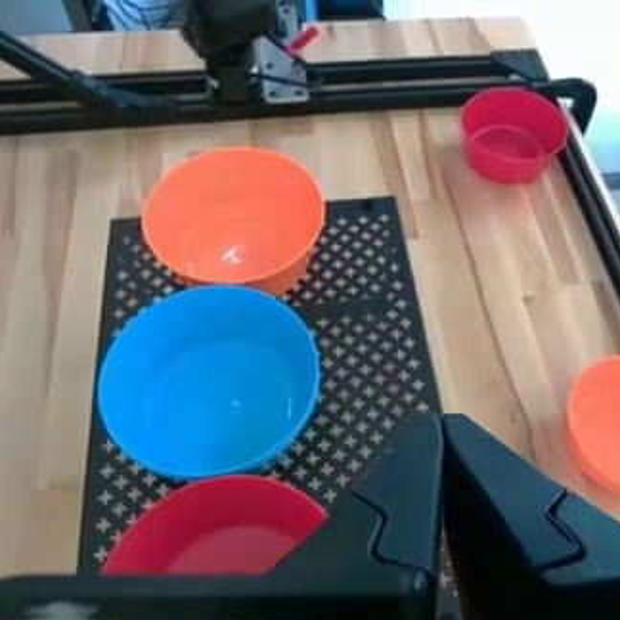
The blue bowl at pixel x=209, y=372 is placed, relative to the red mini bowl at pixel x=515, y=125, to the left in this shot.
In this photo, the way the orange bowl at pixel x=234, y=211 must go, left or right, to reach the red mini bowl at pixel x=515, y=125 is right.
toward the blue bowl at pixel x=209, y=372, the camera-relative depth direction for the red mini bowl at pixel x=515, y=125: closer
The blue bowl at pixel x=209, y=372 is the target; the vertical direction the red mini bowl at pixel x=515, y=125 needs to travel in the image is down.
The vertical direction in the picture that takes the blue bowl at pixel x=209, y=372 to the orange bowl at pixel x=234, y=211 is up.
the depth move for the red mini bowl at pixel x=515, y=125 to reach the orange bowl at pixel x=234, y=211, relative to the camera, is closer
